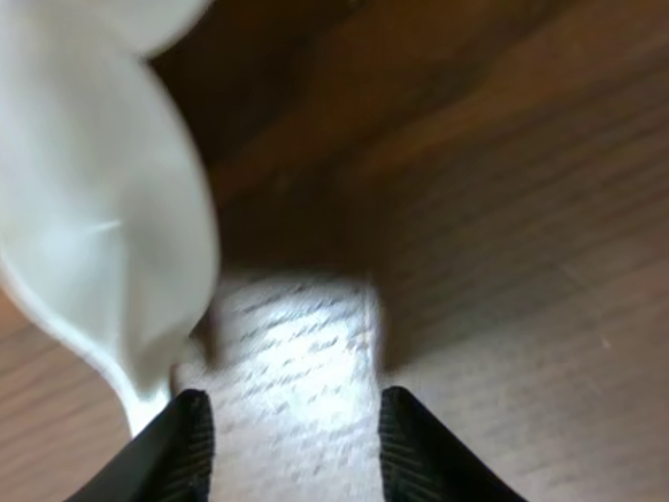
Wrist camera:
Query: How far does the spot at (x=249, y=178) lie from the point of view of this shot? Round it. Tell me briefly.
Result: I'd say 9 centimetres.
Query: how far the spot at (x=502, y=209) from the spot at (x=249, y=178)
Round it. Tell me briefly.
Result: Approximately 4 centimetres.
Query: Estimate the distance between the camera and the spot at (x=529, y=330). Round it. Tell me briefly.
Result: Approximately 10 centimetres.
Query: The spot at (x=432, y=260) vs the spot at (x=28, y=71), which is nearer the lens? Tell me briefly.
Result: Looks like the spot at (x=28, y=71).
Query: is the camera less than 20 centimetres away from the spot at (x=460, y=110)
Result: Yes
